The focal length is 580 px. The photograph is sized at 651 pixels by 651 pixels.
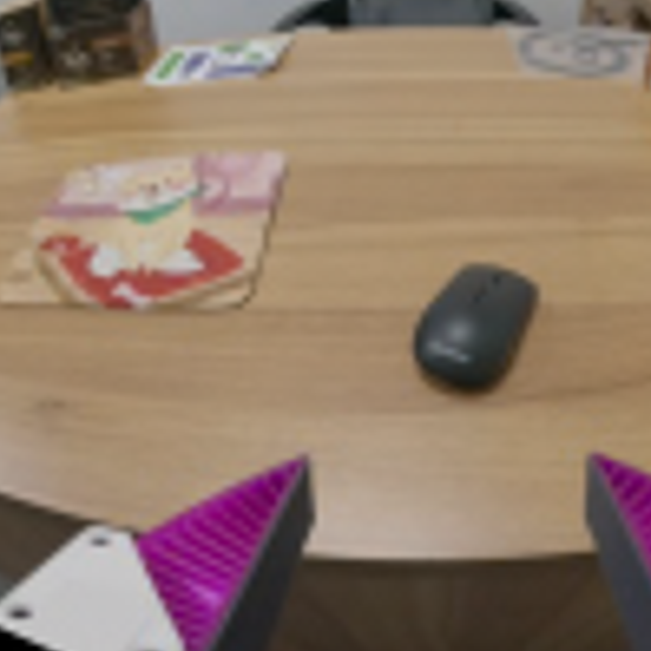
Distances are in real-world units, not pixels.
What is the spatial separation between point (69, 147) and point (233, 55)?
281mm

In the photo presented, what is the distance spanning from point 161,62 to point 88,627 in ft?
2.81

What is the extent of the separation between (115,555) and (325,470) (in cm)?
23.1

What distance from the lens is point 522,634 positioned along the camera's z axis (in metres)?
0.50

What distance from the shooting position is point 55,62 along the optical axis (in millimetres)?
747

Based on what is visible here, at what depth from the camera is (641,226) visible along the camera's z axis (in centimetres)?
42.6

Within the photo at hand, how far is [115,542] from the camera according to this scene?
0.11m

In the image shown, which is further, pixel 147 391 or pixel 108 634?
pixel 147 391

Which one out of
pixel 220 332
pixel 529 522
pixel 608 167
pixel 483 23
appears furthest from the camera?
pixel 483 23

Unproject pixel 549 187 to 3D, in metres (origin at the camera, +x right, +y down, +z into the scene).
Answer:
(0.197, -0.122, 0.475)

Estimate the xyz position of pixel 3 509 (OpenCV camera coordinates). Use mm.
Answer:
(-251, 144, 363)

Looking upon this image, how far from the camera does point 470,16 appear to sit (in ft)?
3.86

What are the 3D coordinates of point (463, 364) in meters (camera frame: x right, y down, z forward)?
(0.082, 0.025, 0.339)

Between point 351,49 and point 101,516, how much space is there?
2.196ft

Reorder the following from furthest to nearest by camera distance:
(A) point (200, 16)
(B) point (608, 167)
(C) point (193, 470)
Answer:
(A) point (200, 16) → (B) point (608, 167) → (C) point (193, 470)

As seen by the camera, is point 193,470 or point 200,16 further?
point 200,16

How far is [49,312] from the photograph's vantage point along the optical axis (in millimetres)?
446

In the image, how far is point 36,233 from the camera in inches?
20.55

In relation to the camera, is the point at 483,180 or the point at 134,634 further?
the point at 483,180

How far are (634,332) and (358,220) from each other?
0.786ft

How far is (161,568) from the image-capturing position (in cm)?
10.8

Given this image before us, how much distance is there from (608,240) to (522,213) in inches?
2.99

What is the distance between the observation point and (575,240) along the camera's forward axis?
428mm
